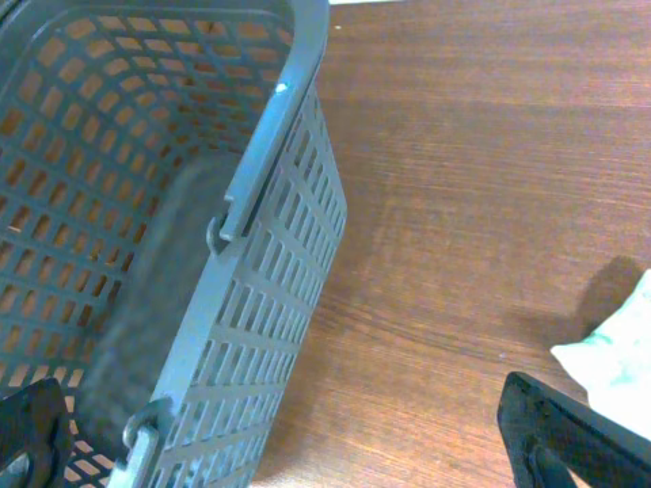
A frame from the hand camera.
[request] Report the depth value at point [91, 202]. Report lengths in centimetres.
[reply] 44.7 cm
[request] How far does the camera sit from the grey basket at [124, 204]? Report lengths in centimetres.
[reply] 48.9 cm
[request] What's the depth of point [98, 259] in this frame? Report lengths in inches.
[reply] 18.7 in
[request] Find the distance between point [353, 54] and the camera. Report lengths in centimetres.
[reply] 57.1 cm
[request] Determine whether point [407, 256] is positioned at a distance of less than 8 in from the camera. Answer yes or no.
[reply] no
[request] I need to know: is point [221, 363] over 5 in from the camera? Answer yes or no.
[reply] yes
